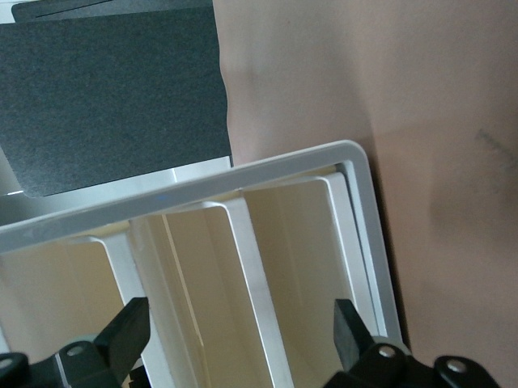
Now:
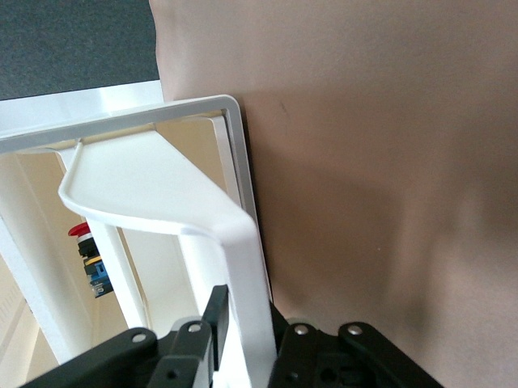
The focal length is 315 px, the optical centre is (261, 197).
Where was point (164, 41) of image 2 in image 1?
[238, 105]
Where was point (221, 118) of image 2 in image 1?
[339, 175]
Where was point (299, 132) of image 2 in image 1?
out of view
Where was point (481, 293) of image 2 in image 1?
out of view
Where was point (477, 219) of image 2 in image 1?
out of view
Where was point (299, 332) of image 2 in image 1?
on the gripper
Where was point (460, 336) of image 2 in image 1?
out of view
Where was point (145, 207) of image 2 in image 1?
out of view
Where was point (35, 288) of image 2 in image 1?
out of view
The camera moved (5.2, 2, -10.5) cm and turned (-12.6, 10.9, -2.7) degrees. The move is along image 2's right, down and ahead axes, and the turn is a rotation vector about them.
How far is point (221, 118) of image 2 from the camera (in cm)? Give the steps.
Match in image 1: (339, 175)
Lens distortion: small
With the camera's turn undone = (339, 175) rotated by (12.6, -10.9, 2.7) degrees = (282, 107)
Shift in x = 282 - 221 = 61 px
Pixels from centre = 282 - 261 = 21 px
Depth = (focal length · move right - pixels from centre · move ahead) / shift = (315 · 5.2 - 21 · (-10.5)) / 61 = (1638 - (-220.5)) / 61 = 1858.5 / 61 = 30.5 cm
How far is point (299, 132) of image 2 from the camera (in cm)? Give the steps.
Match in image 1: out of view, so can't triangulate
Depth by eye ≈ 22.6 cm
